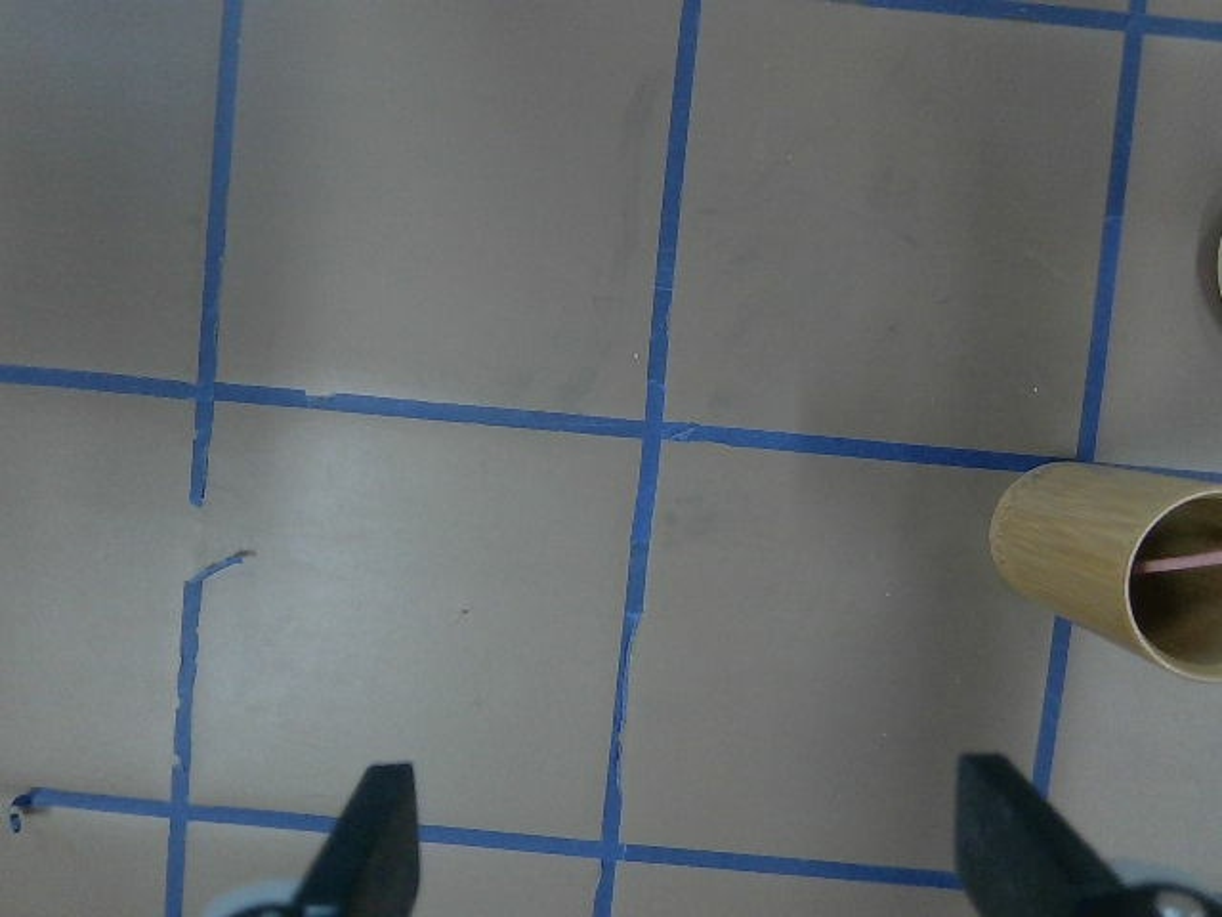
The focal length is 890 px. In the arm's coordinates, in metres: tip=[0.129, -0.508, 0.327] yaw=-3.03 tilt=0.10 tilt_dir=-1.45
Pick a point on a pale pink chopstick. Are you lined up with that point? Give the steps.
Pale pink chopstick: at (1190, 562)
Spot straight below the gripper: (640, 559)
Error right in the image ~ 0.248 m
Error up in the image ~ 0.004 m
Image right, in the arm's axes = (cos(yaw), sin(yaw)) = (cos(-3.03), sin(-3.03)) = (-0.994, -0.111)
Image up, in the arm's axes = (-sin(yaw), cos(yaw)) = (0.111, -0.994)
Move = error right * image right + error up * image up = 0.248 * (-0.994, -0.111) + 0.004 * (0.111, -0.994) = (-0.246, -0.032) m
New position = tip + move = (0.129, -0.508) + (-0.246, -0.032) = (-0.117, -0.540) m
Distance to move = sqrt((-0.246)**2 + (-0.032)**2) = 0.248 m
Lined up (within 0.02 m)? 0.248 >= 0.02, so no
